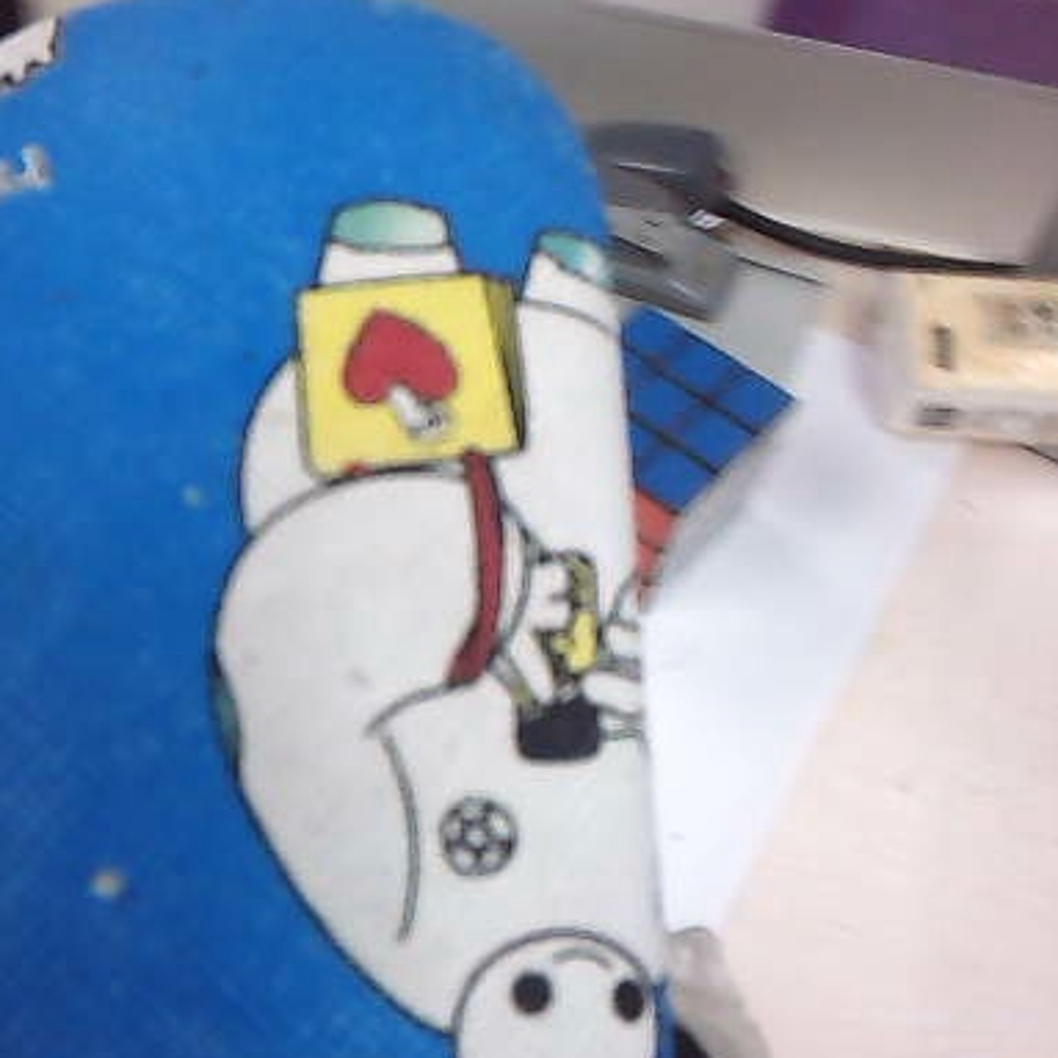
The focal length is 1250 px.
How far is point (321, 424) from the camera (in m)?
0.082
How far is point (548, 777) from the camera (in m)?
0.077
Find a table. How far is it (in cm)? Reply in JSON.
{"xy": [995, 802], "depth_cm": 36.7}
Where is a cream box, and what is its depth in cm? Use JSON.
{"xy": [1009, 357], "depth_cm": 42.5}
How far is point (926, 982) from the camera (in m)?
0.337
